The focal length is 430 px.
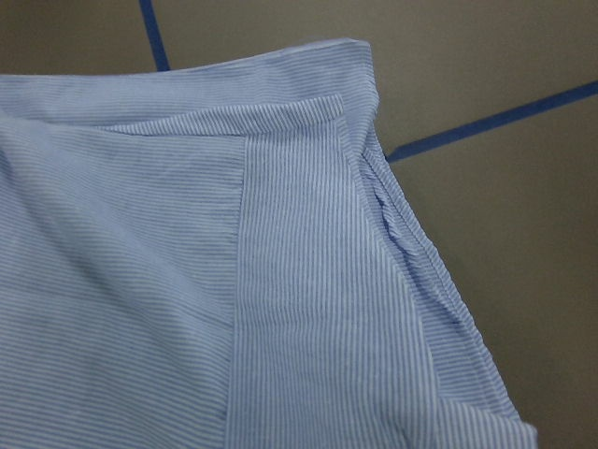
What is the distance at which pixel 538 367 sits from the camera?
0.239 meters

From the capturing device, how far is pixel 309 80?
0.296 meters

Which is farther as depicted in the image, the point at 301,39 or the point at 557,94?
the point at 301,39

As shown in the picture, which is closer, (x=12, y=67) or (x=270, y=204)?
(x=270, y=204)

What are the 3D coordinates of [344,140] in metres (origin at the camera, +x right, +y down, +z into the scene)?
(0.028, -0.053, 0.277)

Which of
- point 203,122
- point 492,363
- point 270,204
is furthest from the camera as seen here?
point 203,122

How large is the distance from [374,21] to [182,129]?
0.176 meters

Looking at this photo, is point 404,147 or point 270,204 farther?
point 404,147

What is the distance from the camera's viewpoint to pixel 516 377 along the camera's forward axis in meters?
0.238

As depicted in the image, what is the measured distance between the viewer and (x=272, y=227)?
261 millimetres

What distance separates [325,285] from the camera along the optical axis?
0.244m

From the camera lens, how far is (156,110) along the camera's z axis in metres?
0.299

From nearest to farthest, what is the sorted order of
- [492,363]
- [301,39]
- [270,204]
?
[492,363] < [270,204] < [301,39]

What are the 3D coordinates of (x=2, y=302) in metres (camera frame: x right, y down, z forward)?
(-0.181, 0.048, 0.261)

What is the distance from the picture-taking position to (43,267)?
0.879ft

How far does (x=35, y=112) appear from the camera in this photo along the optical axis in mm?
303

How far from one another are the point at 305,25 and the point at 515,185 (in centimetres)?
20.1

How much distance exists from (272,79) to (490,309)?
206 millimetres

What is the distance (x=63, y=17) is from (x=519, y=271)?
1.338ft

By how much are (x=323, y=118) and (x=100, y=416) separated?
21.7 cm

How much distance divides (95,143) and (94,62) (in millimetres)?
99

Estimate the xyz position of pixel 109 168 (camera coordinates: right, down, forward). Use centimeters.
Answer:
(-12.7, -3.6, 28.7)

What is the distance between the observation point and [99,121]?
29.9cm
